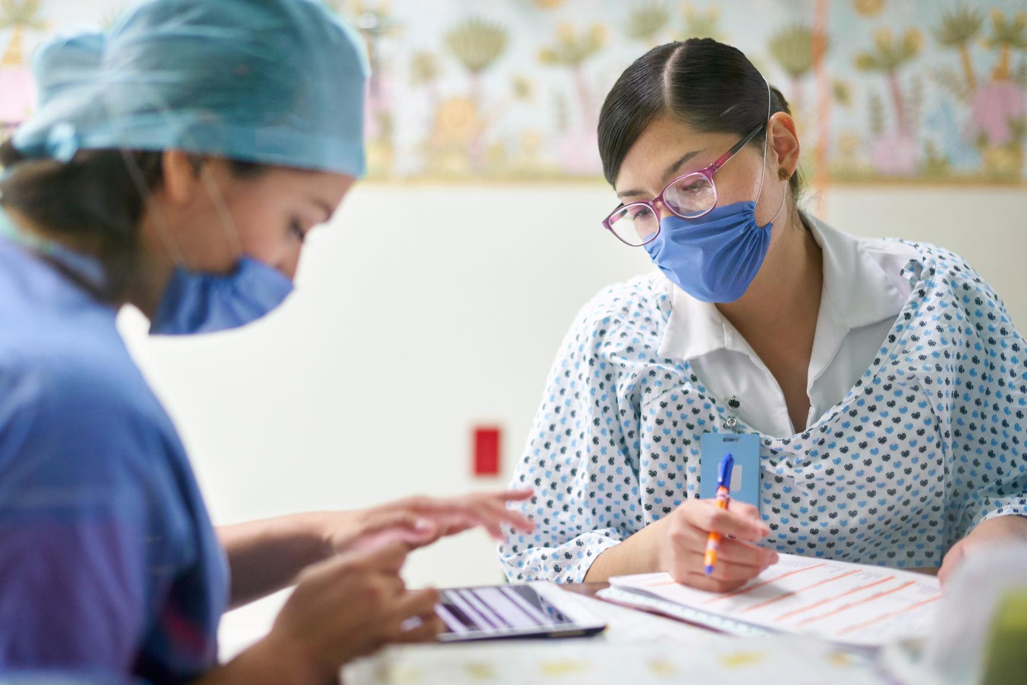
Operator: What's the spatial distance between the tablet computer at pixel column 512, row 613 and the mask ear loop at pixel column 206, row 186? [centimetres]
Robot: ~34.0 centimetres
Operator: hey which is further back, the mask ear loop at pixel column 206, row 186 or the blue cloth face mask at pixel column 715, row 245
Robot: the blue cloth face mask
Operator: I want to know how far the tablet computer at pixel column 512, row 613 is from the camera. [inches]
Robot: ~30.4 inches
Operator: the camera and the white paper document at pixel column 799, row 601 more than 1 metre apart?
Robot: no
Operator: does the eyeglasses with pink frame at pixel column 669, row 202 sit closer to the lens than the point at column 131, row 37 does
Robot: no
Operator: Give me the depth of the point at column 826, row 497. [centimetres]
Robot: ~102.3 centimetres
